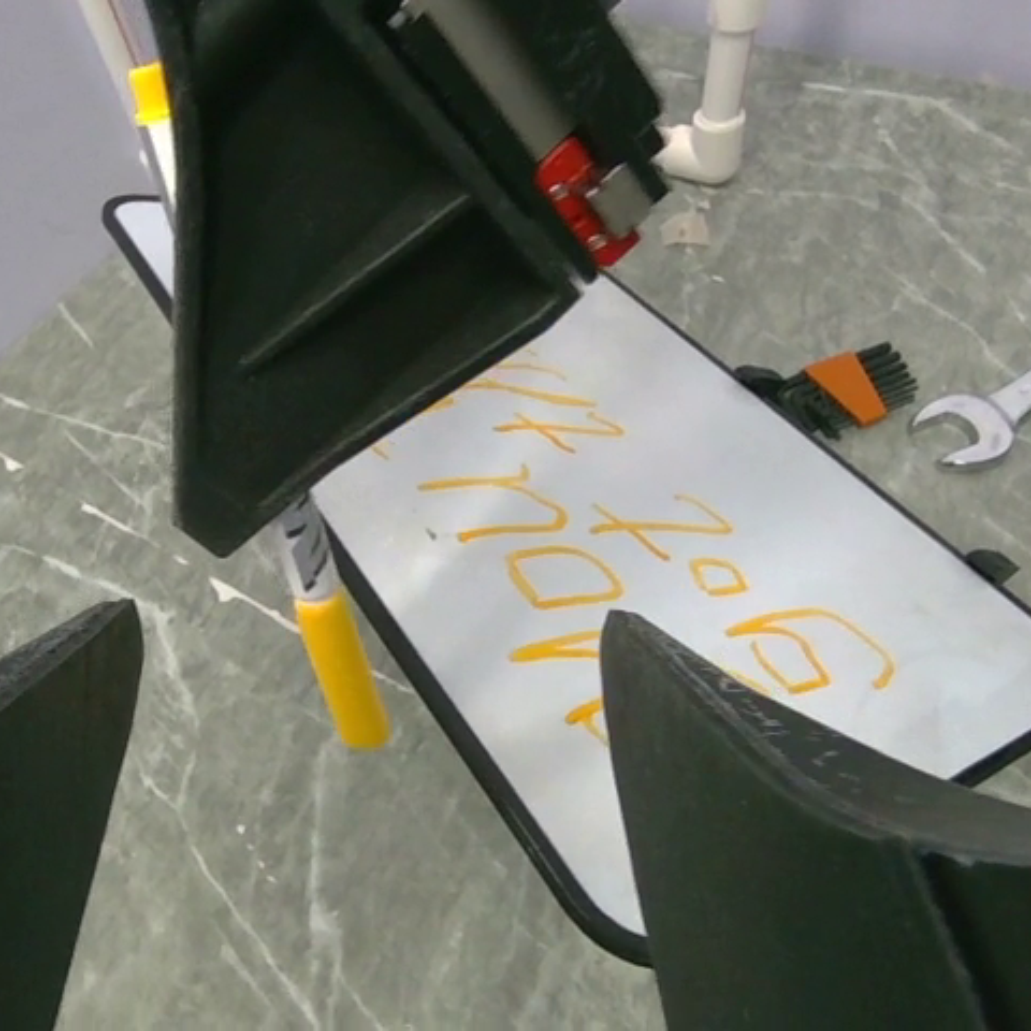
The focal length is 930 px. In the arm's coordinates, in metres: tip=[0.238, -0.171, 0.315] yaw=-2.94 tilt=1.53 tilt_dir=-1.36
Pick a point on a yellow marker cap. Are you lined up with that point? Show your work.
Yellow marker cap: pixel (325, 617)
Spot straight below the gripper: (529, 985)
Gap right in the picture ≈ -0.019 m
Gap up in the picture ≈ 0.024 m
Picture right, in the arm's axes = (cos(yaw), sin(yaw)) = (cos(-2.94), sin(-2.94)) = (-0.980, -0.200)
Picture up, in the arm's axes = (-sin(yaw), cos(yaw)) = (0.200, -0.980)
Move = gap right · picture right + gap up · picture up = -0.019 · (-0.980, -0.200) + 0.024 · (0.200, -0.980) = (0.023, -0.020) m
Goal = tip + move = (0.238, -0.171) + (0.023, -0.020) = (0.261, -0.191) m
Length of the move = √(0.023² + (-0.020)²) = 0.030 m
Lined up (within 0.02 m)? 0.030 ≥ 0.02, so no
